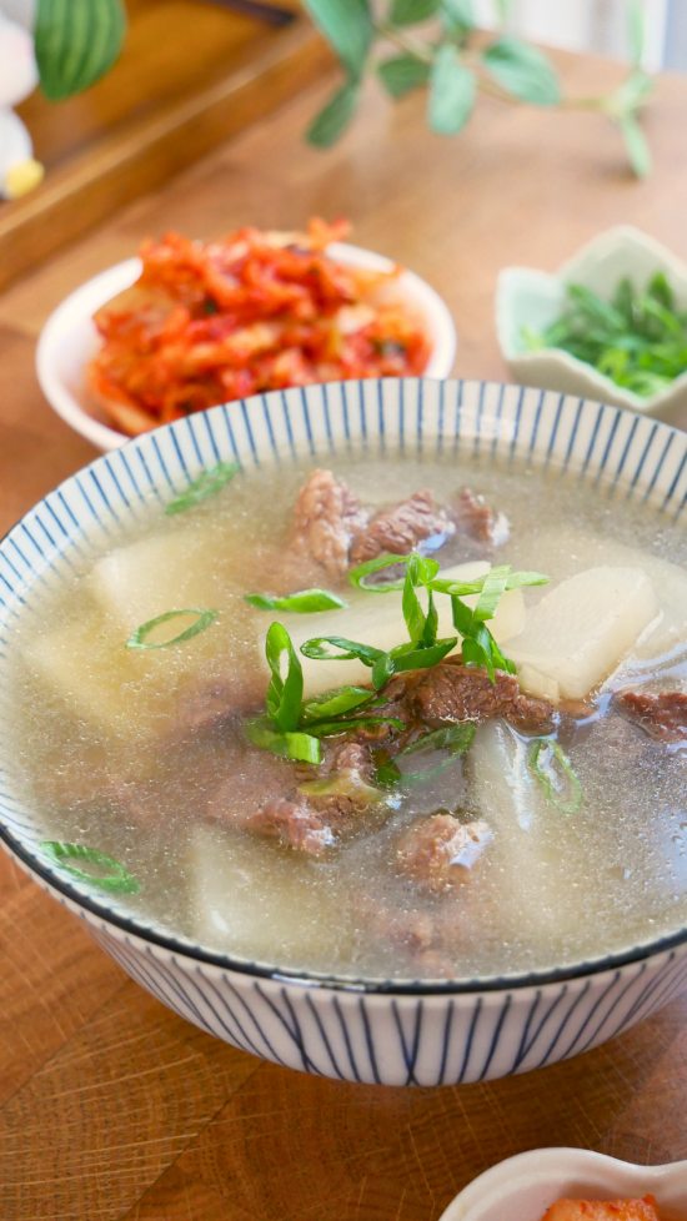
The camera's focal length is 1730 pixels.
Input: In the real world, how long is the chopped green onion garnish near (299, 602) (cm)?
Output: 2.3 centimetres
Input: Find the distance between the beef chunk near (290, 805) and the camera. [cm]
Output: 36.2 centimetres
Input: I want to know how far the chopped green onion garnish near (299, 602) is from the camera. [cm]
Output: 39.2 centimetres
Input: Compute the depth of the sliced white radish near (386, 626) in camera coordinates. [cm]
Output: 39.0 centimetres
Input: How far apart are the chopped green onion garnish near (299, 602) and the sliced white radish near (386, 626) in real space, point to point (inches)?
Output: 0.8 inches
